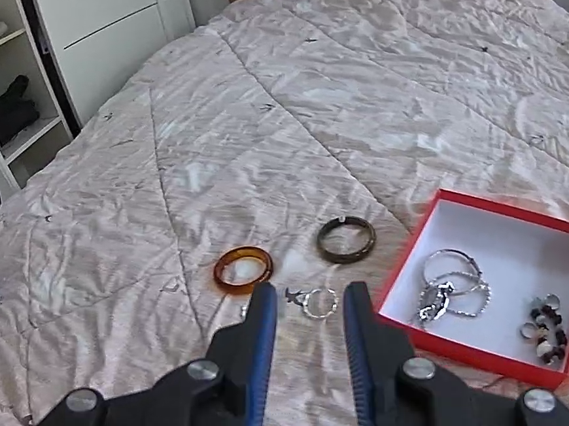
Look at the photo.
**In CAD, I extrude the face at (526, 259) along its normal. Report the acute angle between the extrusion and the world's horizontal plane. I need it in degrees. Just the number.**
88

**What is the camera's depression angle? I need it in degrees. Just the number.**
39

